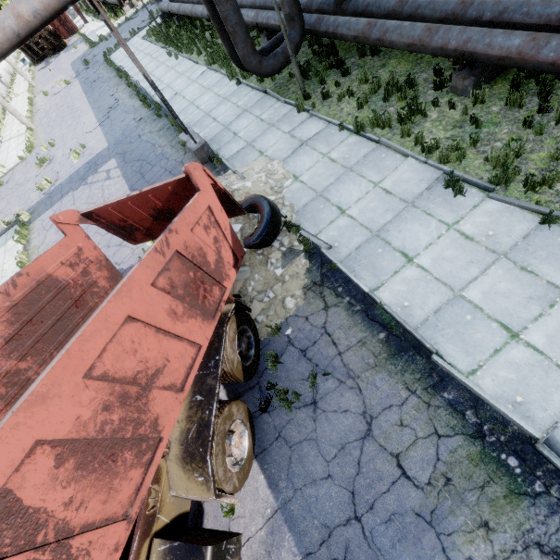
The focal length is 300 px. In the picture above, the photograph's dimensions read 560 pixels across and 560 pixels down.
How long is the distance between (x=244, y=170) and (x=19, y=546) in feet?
29.3

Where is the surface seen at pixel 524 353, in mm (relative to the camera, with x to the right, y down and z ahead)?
(3548, 1060, 4351)

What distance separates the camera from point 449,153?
20.4ft

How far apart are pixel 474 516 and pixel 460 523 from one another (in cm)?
20

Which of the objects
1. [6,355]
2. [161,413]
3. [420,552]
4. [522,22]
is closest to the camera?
[161,413]

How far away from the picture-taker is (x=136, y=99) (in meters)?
16.9

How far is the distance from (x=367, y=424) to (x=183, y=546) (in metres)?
2.87

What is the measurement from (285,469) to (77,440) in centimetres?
351

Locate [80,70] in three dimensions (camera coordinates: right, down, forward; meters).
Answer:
(-18.83, -19.79, 27.56)

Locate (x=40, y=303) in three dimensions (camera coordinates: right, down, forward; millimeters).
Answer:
(-4006, 384, 4918)

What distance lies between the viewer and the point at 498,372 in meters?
4.36

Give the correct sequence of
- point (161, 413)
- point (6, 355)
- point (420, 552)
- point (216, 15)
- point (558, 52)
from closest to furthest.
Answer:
point (161, 413)
point (420, 552)
point (6, 355)
point (558, 52)
point (216, 15)

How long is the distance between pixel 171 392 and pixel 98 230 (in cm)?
1015

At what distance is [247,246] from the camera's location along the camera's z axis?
689 cm

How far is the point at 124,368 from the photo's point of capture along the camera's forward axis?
2789 millimetres

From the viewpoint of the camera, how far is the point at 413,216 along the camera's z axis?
20.2ft

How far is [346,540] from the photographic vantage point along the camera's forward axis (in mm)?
4107

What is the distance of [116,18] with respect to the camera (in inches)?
1325

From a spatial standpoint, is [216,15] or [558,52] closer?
[558,52]

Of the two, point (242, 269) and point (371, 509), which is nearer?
point (371, 509)

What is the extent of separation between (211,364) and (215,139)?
933 centimetres

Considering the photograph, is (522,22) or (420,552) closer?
(420,552)

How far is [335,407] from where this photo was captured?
16.3 ft
